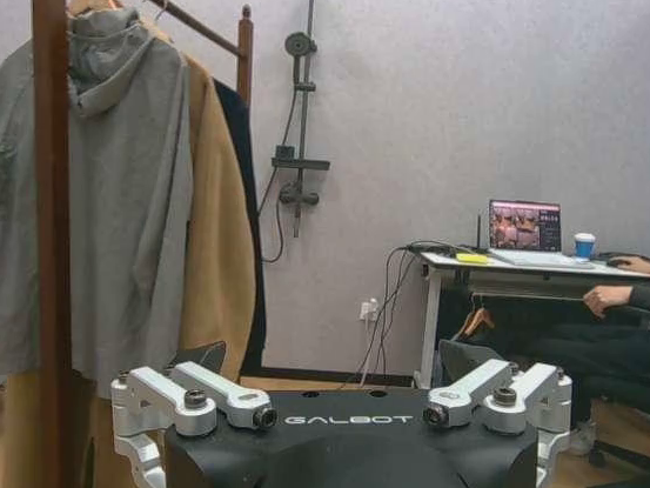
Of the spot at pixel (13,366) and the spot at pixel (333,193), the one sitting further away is the spot at pixel (333,193).
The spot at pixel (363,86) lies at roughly 2.27 metres from the camera.
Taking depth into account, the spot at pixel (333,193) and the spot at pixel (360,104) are 0.46 metres apart.
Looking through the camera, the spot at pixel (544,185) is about 2.35 metres away.
